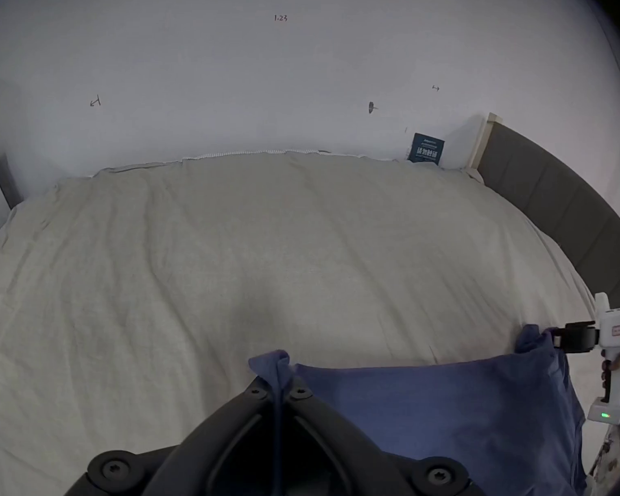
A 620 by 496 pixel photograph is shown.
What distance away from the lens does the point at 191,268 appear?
11.49 inches

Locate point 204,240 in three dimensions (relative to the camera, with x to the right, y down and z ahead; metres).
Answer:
(-0.164, -0.014, 0.340)

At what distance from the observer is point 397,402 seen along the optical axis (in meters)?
0.188

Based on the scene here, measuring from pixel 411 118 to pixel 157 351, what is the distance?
1.046m

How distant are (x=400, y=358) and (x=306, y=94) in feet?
2.602

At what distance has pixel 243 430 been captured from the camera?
5.7cm

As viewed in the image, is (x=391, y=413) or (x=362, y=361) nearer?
(x=391, y=413)

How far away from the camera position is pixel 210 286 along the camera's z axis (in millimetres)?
275

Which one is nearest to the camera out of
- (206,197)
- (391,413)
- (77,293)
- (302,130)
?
(391,413)

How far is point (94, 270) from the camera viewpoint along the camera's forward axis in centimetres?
25.7

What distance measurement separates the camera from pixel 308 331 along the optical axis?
0.250 meters

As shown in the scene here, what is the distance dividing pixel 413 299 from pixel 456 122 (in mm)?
964

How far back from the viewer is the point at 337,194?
20.21 inches

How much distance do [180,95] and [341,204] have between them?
64.1 cm

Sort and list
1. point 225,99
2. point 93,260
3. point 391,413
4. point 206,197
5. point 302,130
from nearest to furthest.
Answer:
point 391,413 → point 93,260 → point 206,197 → point 225,99 → point 302,130

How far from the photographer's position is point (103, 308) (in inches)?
8.50

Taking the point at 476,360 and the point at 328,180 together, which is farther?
the point at 328,180

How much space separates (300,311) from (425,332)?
6.66 inches

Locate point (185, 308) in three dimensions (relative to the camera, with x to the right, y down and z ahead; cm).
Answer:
(-14.9, 7.1, 24.3)

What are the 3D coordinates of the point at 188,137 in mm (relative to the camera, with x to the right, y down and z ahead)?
(-408, -400, 679)

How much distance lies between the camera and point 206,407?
0.167 m

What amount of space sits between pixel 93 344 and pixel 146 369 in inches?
3.58

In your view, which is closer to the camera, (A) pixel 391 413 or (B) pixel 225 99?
(A) pixel 391 413
